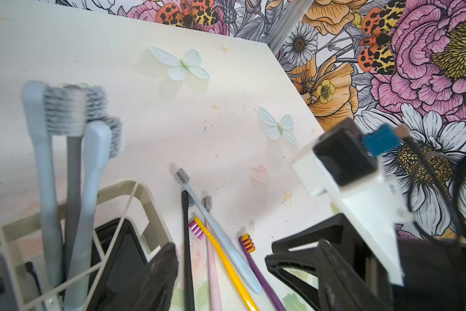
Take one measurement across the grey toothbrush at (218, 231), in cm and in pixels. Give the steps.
Actual size: about 19.0 cm
Opposite edges: (177, 170), (259, 293)
Apparent size = sqrt((259 - 177)^2 + (293 - 170)^2) = 148 px
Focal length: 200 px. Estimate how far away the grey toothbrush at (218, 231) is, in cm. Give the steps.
Distance = focal length * actual size / apparent size = 200 * 19.0 / 148 = 25.7 cm
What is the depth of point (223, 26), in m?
0.556
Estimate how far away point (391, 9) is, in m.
0.461
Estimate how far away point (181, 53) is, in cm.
42.3
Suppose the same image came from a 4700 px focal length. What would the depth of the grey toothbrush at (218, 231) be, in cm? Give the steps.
Distance = focal length * actual size / apparent size = 4700 * 19.0 / 148 = 603.4 cm
